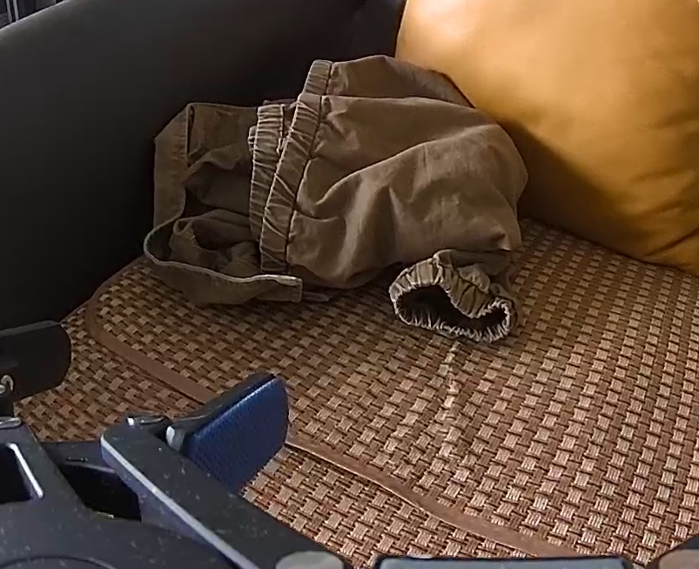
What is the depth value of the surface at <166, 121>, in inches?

about 25.4 in

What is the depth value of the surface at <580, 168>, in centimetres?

about 60.3 cm

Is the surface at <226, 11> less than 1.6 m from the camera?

yes

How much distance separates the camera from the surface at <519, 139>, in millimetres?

about 631 mm

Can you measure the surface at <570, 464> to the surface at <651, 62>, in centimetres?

about 37.0 cm

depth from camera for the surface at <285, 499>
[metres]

about 0.421 m

